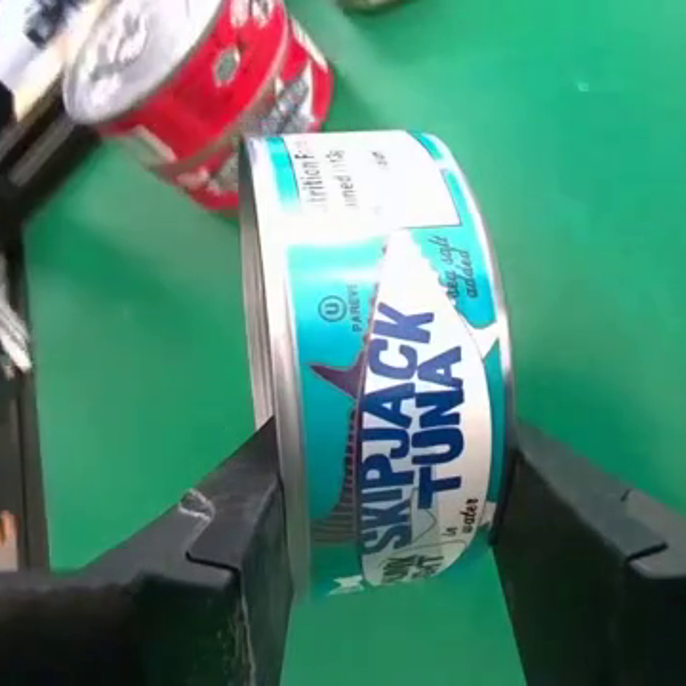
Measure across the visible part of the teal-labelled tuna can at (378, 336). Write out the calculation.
True size ≈ 7.5 cm
Edges: (361, 133), (399, 583)
Size in the image = √((399 − 361)² + (583 − 133)²) = 452 px
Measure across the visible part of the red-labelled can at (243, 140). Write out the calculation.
True size ≈ 7.4 cm
Edges: (193, 196), (321, 56)
Size in the image = √((321 − 193)² + (196 − 56)²) = 190 px
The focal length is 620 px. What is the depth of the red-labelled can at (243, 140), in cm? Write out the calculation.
Distance from the camera = focal length × true size ÷ size in the image = 620 × 7.4 ÷ 190 = 24.1 cm
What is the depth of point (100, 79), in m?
0.23
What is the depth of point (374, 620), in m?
0.17
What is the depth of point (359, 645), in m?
0.17
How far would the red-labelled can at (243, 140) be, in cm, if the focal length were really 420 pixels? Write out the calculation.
Distance from the camera = focal length × true size ÷ size in the image = 420 × 7.4 ÷ 190 = 16.4 cm
